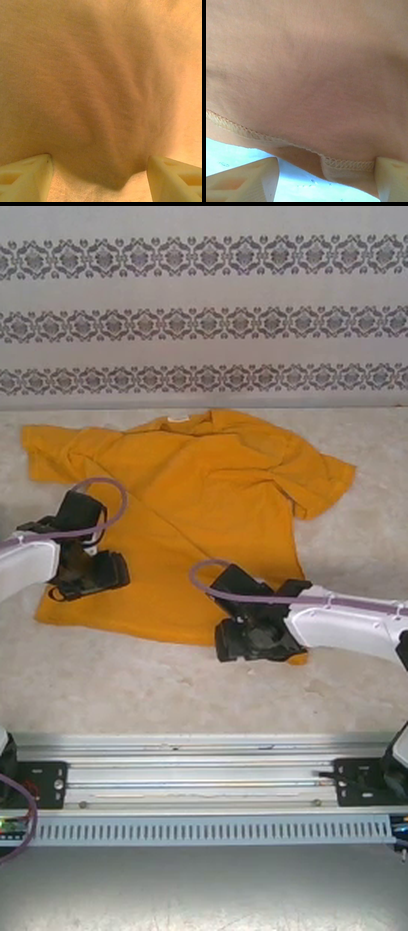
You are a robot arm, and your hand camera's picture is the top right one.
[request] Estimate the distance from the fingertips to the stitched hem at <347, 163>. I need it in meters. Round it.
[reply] 0.01 m.
